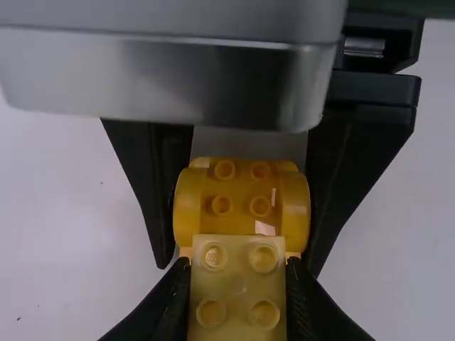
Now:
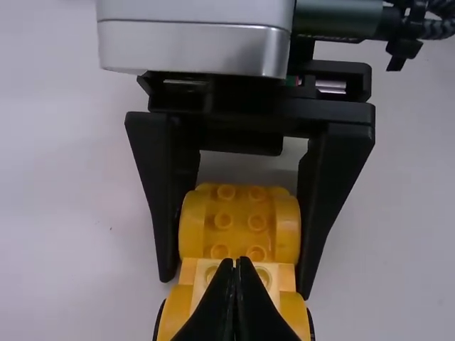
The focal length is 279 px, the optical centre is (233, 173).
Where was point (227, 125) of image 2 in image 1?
moved
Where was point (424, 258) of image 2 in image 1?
[442, 209]
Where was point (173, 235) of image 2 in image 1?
moved
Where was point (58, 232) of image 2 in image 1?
[75, 195]
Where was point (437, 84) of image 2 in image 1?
out of view
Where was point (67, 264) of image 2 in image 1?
[88, 226]
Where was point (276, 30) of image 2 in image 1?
moved
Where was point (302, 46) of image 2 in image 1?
moved
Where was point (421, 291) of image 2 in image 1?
[433, 242]
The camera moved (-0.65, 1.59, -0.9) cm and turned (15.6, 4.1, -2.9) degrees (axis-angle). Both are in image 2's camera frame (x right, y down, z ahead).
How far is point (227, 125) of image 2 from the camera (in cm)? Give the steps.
In image 1: it moved, so can't triangulate
Depth ~ 11.4 cm
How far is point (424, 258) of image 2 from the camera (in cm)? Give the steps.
In image 1: (442, 209)
Lens distortion: small
Without the rotation = (442, 209) rotated by (-15.6, -4.1, 2.9) degrees = (423, 298)
Shift in y = 298 - 258 = 40 px
Pixels from centre = 298 - 173 = 125 px
Depth = (focal length * move down - pixels from centre * move ahead) / shift = (279 * 1.59 - 125 * (-0.9)) / 40 = (443.61 - (-112.5)) / 40 = 556.11 / 40 = 13.9 cm
